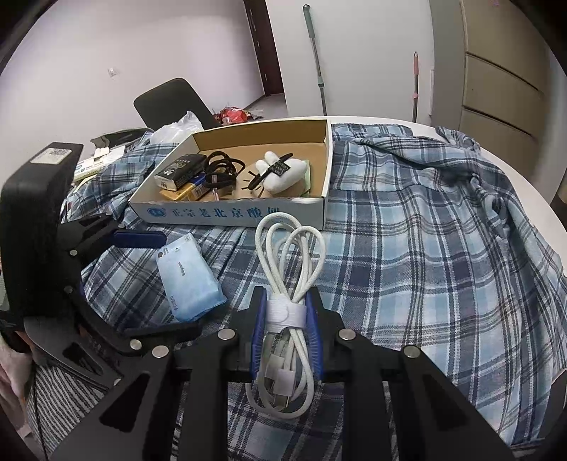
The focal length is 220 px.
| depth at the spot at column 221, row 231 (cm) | 22.0 |
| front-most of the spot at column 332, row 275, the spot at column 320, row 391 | spot at column 320, row 391 |
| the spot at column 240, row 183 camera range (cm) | 23.4 |
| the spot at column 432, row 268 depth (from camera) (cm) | 15.1 |
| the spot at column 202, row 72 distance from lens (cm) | 195.8 |
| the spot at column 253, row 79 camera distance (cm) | 307.1 |
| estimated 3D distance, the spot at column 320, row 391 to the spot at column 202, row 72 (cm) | 296.3 |
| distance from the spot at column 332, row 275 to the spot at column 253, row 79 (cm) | 405.1 |
